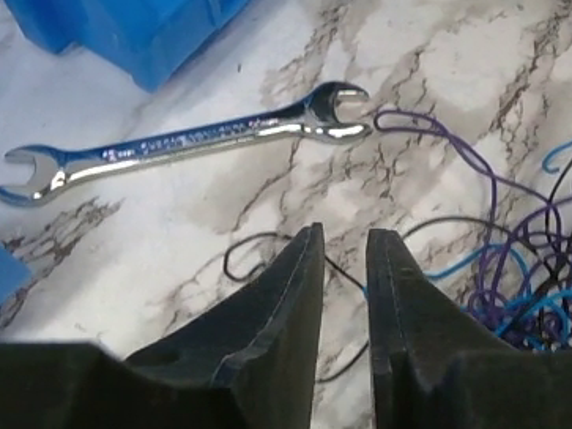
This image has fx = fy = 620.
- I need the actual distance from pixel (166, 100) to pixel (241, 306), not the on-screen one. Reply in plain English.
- The distance of pixel (166, 100) from pixel (241, 306) is about 7.5 inches.
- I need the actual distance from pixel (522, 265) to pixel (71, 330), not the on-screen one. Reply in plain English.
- The distance of pixel (522, 265) from pixel (71, 330) is about 6.7 inches.
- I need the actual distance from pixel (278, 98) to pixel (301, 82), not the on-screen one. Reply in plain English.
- The distance of pixel (278, 98) from pixel (301, 82) is about 0.5 inches.
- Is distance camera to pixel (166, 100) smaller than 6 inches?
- Nope.
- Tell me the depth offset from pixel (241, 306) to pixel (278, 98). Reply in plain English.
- Behind pixel (241, 306), at a greater camera distance, sits pixel (278, 98), by 6.9 inches.
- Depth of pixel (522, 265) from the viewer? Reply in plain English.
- Measured from the camera, pixel (522, 265) is 9.5 inches away.
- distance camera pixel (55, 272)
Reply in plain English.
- Pixel (55, 272) lies at roughly 9.5 inches from the camera.
